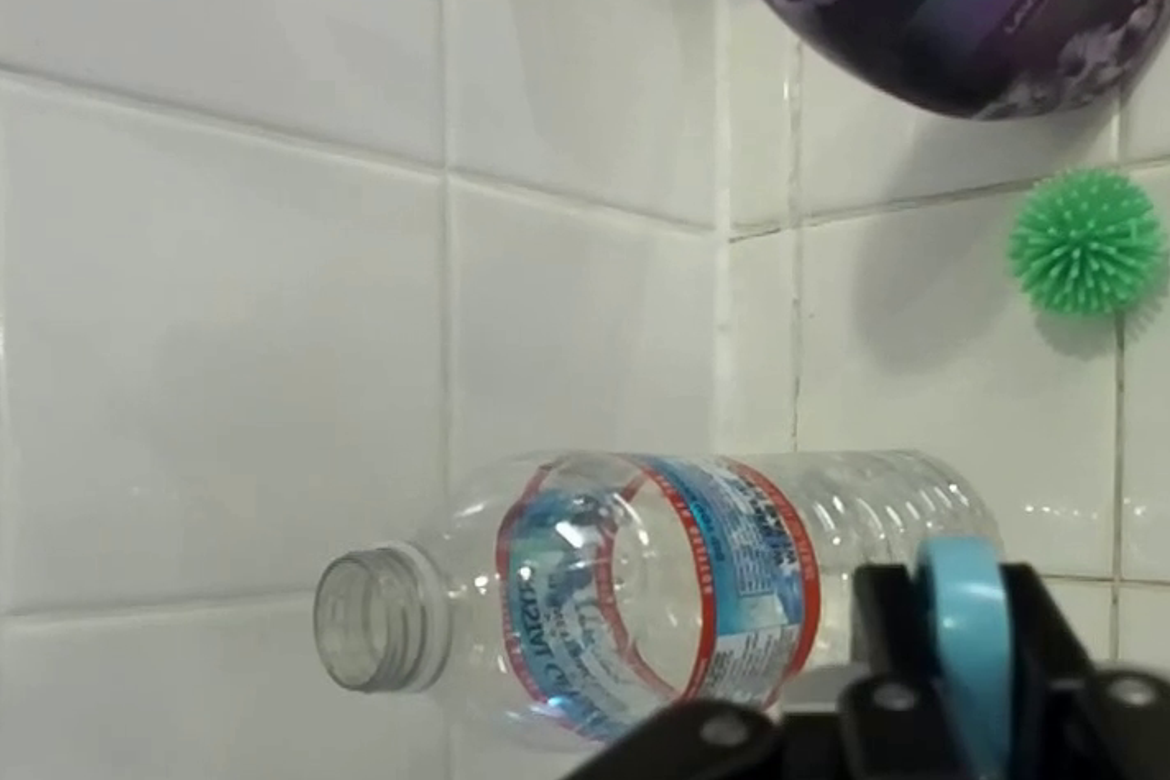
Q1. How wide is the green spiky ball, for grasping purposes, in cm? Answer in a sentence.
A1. My estimate is 4cm.

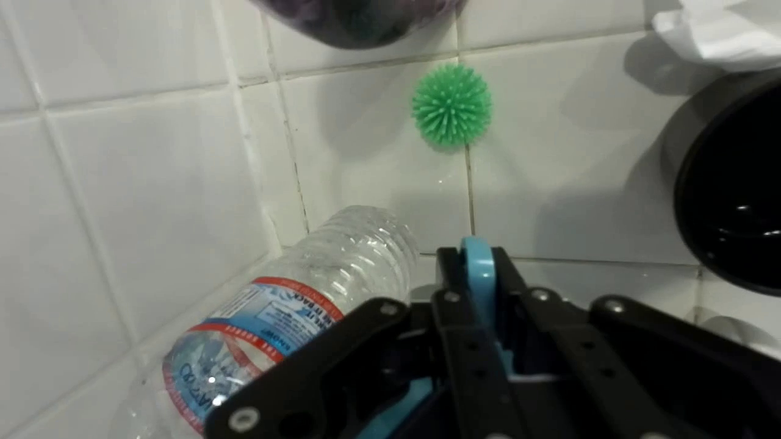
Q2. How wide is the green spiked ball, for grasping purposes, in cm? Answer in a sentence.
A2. My estimate is 4cm.

